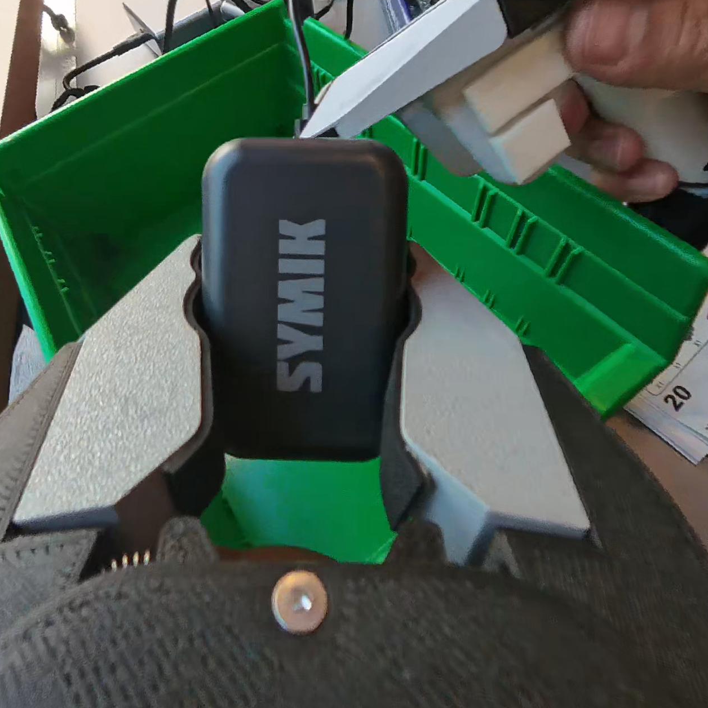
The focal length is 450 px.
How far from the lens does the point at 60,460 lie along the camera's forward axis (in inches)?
2.66

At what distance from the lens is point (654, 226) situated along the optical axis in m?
0.178

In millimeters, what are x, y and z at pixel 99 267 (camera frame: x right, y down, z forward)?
(-182, -61, 299)

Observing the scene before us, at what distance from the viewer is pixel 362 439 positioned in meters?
0.110

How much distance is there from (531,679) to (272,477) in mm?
204

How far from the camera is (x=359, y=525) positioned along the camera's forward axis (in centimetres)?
23.5

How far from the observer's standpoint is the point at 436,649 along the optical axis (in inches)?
2.08

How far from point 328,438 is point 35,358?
9.34 inches

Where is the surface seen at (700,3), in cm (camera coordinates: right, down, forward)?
(8.7, -8.9, 11.3)

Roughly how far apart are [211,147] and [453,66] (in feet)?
0.788

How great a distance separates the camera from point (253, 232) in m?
0.093

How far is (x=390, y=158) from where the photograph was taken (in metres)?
0.093

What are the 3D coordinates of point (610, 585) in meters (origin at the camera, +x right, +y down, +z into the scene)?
(0.030, 0.027, 0.064)

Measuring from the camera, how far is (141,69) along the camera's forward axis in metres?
0.239

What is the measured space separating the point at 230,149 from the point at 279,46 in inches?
9.96

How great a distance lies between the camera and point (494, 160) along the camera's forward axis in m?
0.136
